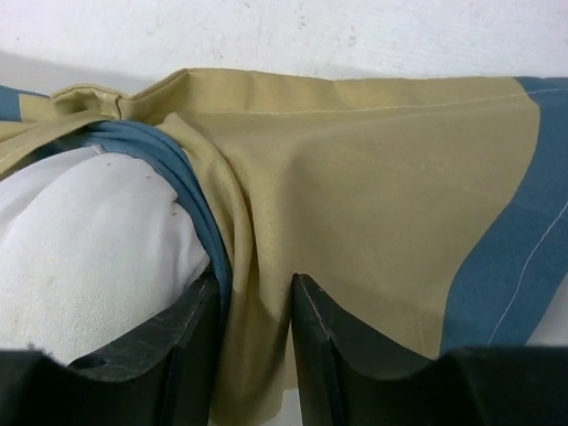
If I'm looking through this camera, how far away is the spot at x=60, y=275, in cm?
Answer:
13.4 cm
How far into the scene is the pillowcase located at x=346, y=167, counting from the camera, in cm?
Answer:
19.6 cm
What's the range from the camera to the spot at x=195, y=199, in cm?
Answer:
15.7 cm
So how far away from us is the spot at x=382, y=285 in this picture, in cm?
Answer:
19.9 cm
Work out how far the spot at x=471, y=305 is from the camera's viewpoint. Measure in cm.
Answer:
21.4 cm
